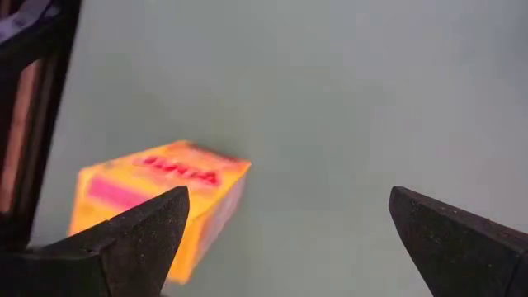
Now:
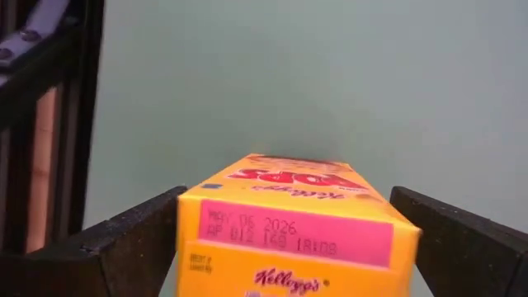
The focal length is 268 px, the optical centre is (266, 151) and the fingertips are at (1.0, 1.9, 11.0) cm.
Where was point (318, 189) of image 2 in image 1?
[179, 182]
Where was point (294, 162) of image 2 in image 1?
[204, 156]
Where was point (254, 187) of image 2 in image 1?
[135, 172]
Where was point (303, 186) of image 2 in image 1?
[172, 177]
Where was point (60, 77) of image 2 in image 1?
[43, 52]
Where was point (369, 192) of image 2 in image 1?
[213, 190]
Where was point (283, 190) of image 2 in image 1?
[153, 178]
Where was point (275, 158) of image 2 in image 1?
[195, 149]
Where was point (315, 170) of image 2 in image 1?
[209, 165]
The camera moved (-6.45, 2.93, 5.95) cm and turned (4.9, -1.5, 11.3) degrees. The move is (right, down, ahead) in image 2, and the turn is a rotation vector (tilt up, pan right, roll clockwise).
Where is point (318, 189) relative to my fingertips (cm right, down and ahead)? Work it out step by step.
In image 1: (179, 182)
Lens distortion: small
Corrected for the turn = (179, 182) rotated by (-4.9, 1.5, -11.3) degrees = (195, 221)
Disparity in x = 195 - 318 = -123 px
Pixels from centre = 195 - 266 = -71 px
Depth = (focal length · move right - pixels from centre · move ahead) / disparity = (268 · (-6.45) - (-71) · 5.95) / (-123) = (-1728.6 - (-422.45)) / (-123) = -1306.15 / (-123) = 10.6 cm
Right of the camera = (x - centre x) · depth / focal length = (318 - 266) · 10.6 / 268 = 2.1 cm
Down from the camera = (y - centre y) · depth / focal length = (189 - 151) · 10.6 / 268 = 1.5 cm
From the fingertips = (right, down, depth) - fingertips = (2.1, 1.5, 10.6) - (1.0, 1.9, 11.0) = (1.1, -0.4, -0.4) cm
If I closed now, would that point be between the fingertips? yes
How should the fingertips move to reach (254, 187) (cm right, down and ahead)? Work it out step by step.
In image 1: (135, 172)
Lens distortion: small
Corrected for the turn = (135, 172) rotated by (-4.9, 1.5, -11.3) degrees = (151, 220)
Disparity in x = 151 - 254 = -103 px
Pixels from centre = 151 - 266 = -115 px
Depth = (focal length · move right - pixels from centre · move ahead) / disparity = (268 · (-6.45) - (-115) · 5.95) / (-103) = (-1728.6 - (-684.25)) / (-103) = -1044.35 / (-103) = 10.1 cm
Right of the camera = (x - centre x) · depth / focal length = (254 - 266) · 10.1 / 268 = -0.5 cm
Down from the camera = (y - centre y) · depth / focal length = (187 - 151) · 10.1 / 268 = 1.4 cm
From the fingertips = (right, down, depth) - fingertips = (-0.5, 1.4, 10.1) - (1.0, 1.9, 11.0) = (-1.5, -0.5, -0.9) cm
If I closed now, would that point be between the fingertips? yes
